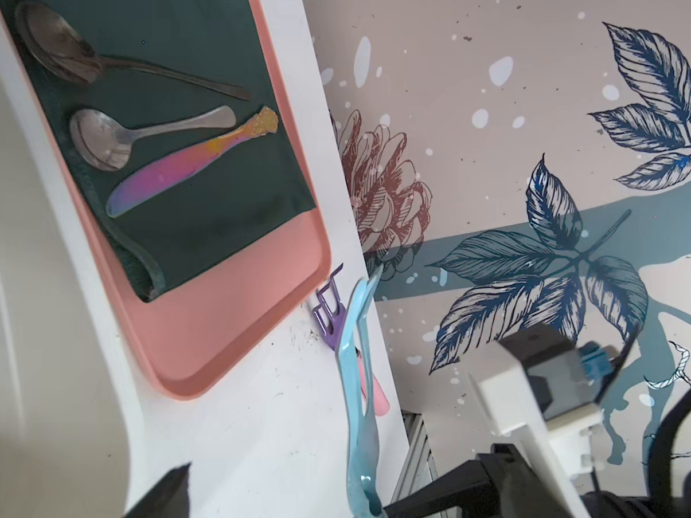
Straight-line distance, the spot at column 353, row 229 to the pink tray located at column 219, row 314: 30 cm.
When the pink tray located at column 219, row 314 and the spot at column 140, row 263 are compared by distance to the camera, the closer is the spot at column 140, row 263.
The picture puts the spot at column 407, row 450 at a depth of 64 cm.
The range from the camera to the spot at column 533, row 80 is 52 cm.
